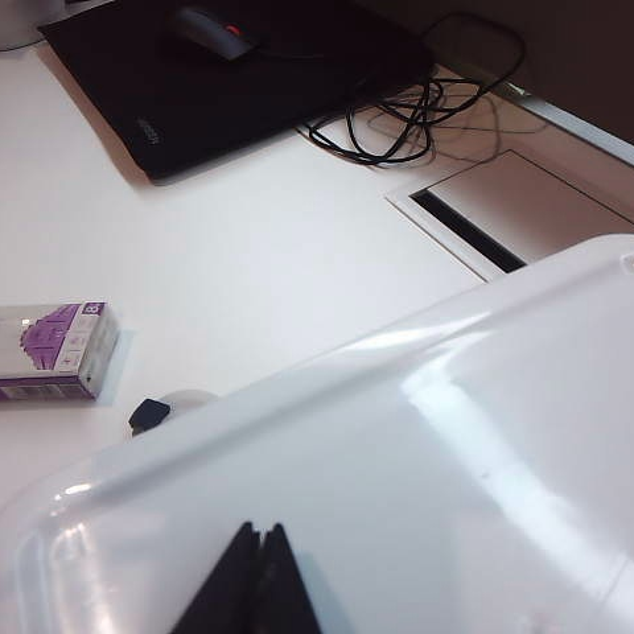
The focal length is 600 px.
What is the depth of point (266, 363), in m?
0.345
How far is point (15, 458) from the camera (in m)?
0.316
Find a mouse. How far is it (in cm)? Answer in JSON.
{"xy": [190, 23], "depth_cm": 56.7}
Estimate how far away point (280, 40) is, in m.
0.580
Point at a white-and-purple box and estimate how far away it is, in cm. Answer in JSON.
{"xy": [50, 350], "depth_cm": 32.8}
